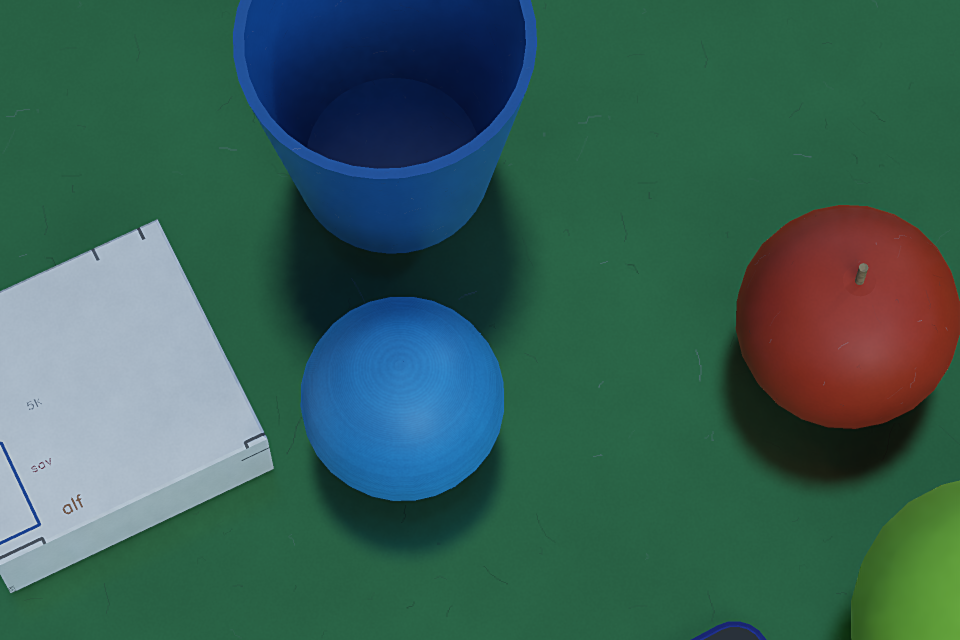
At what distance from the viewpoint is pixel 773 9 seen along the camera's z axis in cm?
94.2

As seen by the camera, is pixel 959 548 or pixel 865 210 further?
pixel 865 210

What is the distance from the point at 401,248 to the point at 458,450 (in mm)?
83

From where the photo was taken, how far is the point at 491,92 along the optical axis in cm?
89.7

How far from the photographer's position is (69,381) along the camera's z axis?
0.87 m

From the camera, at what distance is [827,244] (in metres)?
0.86

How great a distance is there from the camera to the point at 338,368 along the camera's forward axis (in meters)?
0.85

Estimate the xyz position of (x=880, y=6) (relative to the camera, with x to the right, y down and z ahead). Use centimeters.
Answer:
(12.1, -9.4, 94.3)

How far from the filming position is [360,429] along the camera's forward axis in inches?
33.29

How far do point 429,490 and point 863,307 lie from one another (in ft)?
0.42

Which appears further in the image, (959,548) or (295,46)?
(295,46)

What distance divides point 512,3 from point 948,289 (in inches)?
5.65

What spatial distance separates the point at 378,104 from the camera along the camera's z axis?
3.044ft

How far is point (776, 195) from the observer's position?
3.025ft

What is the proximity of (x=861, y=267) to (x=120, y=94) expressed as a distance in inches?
9.25

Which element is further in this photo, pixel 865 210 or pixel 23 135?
pixel 23 135

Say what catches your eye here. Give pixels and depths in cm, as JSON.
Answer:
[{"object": "cup", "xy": [387, 106], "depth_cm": 92.7}]

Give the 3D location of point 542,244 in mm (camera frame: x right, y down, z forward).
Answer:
(18, -22, 917)
